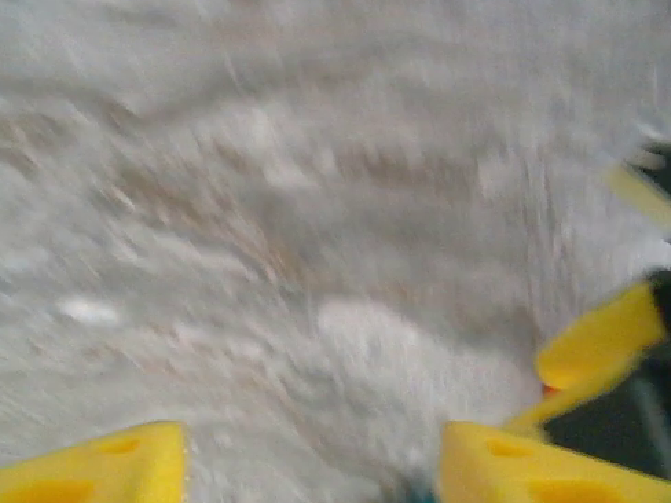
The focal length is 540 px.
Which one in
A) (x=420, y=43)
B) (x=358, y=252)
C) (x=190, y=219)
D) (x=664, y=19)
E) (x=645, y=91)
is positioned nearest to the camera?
(x=190, y=219)

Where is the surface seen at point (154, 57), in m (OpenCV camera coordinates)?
(-0.129, -0.139, 0.376)

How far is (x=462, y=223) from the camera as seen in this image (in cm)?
41.0

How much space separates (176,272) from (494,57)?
1.147 feet

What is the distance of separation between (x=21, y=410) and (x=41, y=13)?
10.53 inches

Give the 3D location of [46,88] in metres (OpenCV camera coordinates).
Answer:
(-0.189, -0.107, 0.340)

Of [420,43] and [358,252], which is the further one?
[420,43]

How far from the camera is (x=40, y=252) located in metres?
0.30

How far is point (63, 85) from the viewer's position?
0.34 m

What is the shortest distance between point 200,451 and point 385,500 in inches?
4.40

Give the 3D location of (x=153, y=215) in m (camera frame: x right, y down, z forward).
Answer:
(-0.114, -0.023, 0.332)

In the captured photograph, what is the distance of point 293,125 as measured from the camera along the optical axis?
393mm

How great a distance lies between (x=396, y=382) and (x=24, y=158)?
27.0 cm

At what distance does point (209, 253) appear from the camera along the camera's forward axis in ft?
1.10

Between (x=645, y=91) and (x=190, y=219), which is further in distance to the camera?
(x=645, y=91)

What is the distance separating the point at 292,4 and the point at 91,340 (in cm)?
30.7

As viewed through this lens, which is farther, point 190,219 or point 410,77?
point 410,77

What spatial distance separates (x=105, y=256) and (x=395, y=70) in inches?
10.84

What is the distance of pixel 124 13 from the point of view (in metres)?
0.38

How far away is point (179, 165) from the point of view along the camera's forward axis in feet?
1.15

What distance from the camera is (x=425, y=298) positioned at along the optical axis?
0.38m

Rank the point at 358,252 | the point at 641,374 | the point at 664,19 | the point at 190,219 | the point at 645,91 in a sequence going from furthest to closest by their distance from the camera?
the point at 664,19 > the point at 645,91 > the point at 358,252 > the point at 190,219 > the point at 641,374

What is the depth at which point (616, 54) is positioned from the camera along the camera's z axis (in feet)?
1.83
